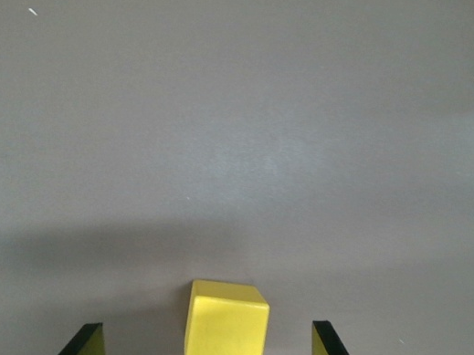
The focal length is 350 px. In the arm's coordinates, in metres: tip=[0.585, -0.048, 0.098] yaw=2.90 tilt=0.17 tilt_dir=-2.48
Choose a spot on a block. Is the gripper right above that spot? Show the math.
Block: pixel (227, 312)
Where the gripper would land: (204, 296)
Error right in the picture ≈ 0.015 m
Error up in the picture ≈ -0.011 m
Picture right, in the arm's axes = (cos(yaw), sin(yaw)) = (cos(2.90), sin(2.90)) = (-0.971, 0.239)
Picture up, in the arm's axes = (-sin(yaw), cos(yaw)) = (-0.239, -0.971)
Move = error right * picture right + error up * picture up = 0.015 * (-0.971, 0.239) + (-0.011) * (-0.239, -0.971) = (-0.012, 0.014) m
New position = tip + move = (0.585, -0.048) + (-0.012, 0.014) = (0.573, -0.034) m
Distance to move = sqrt((-0.012)^2 + 0.014^2) = 0.018 m
Lined up (within 0.02 m)? 0.018 < 0.02, so yes
